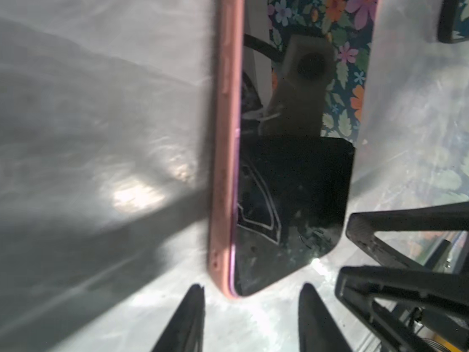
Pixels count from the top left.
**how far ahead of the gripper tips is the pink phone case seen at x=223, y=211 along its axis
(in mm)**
19 mm

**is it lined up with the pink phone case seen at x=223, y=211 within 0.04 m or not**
Yes

